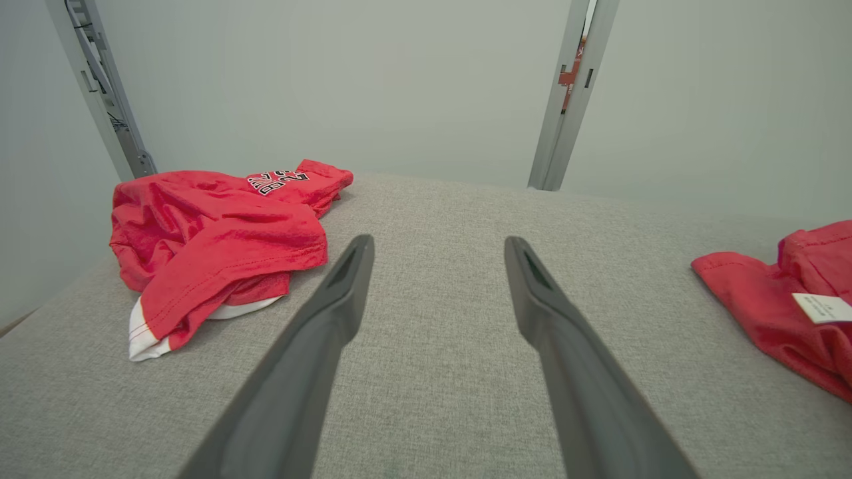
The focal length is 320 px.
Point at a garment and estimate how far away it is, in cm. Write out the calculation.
Location: (217, 231)
Endpoints: (120, 272), (325, 236)
Apparent span = √((325 − 120)² + (272 − 236)²) = 208 px
Real span ≈ 15.3 cm
Distance = focal length × real span / apparent span = 320 × 15.3 / 208 = 23.5 cm
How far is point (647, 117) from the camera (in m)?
0.645
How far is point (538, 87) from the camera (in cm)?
64.0
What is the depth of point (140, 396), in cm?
18.1
